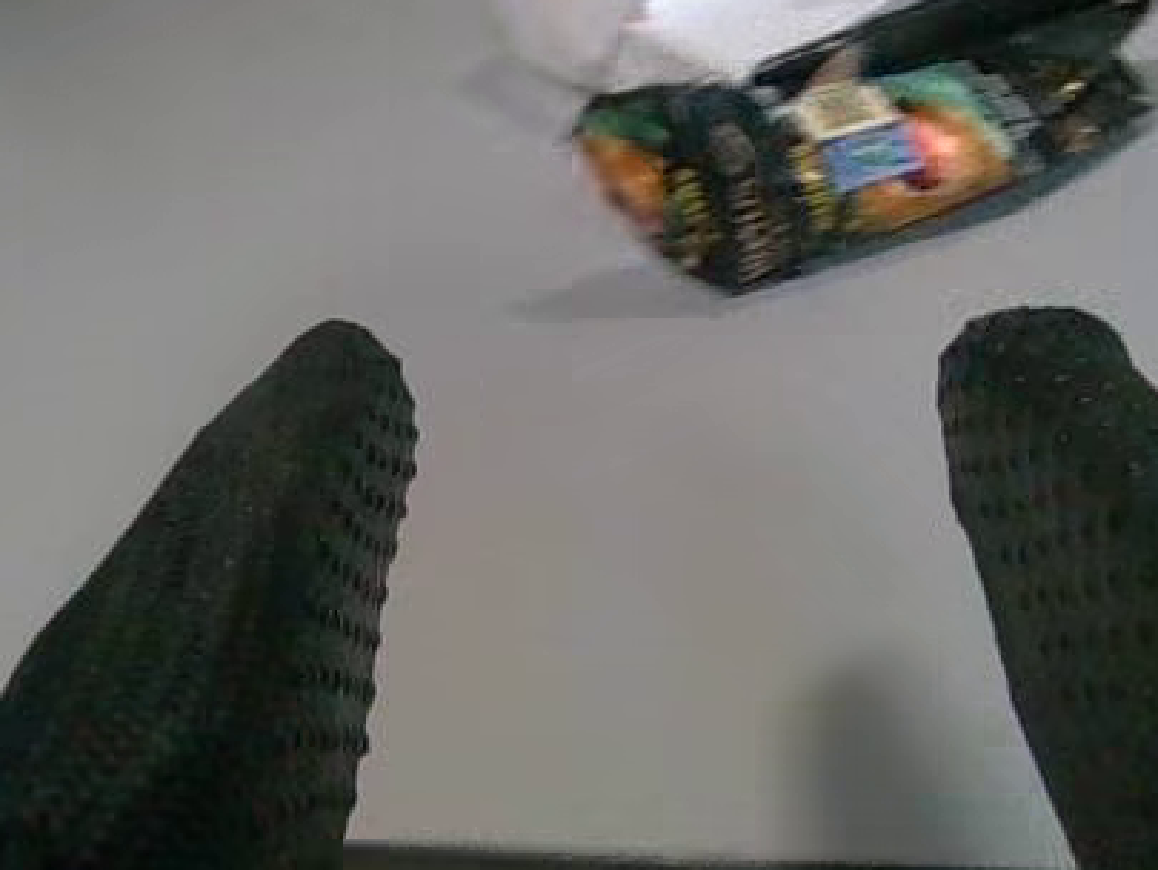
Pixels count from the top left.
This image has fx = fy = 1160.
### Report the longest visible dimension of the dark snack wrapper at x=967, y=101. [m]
0.109 meters

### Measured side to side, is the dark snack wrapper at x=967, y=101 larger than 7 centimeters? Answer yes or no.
no

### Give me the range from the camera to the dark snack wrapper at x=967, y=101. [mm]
240 millimeters

